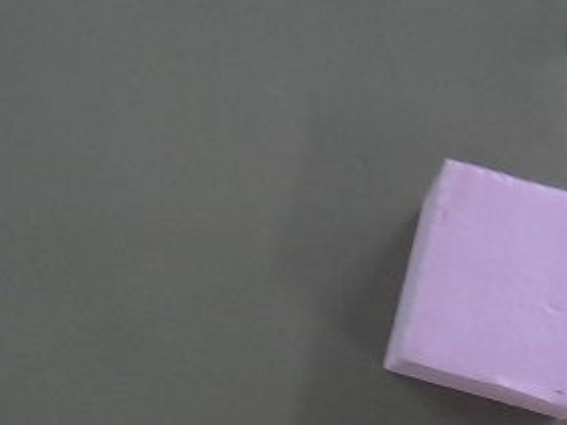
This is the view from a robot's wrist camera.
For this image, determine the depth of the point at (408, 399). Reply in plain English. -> The point at (408, 399) has a depth from the camera of 31.8 centimeters.
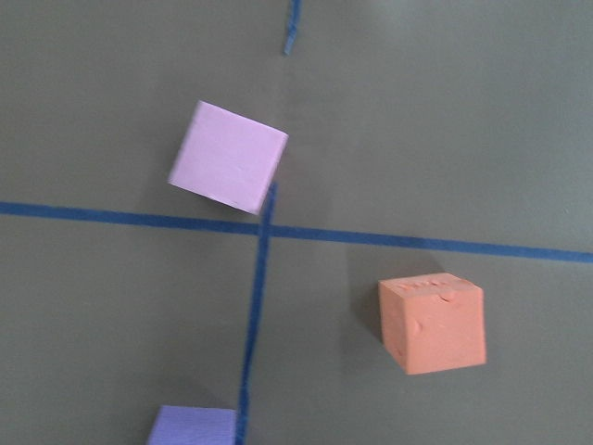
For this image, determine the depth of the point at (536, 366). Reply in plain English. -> The point at (536, 366) has a depth from the camera of 39.9 centimeters.
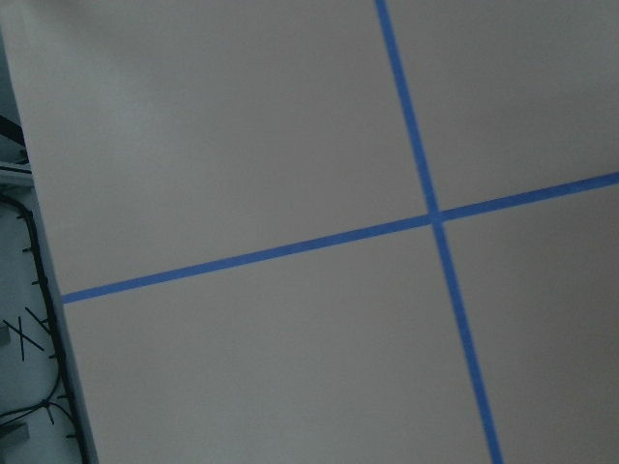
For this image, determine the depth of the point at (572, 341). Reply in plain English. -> The point at (572, 341) has a depth from the camera of 38.9 centimeters.
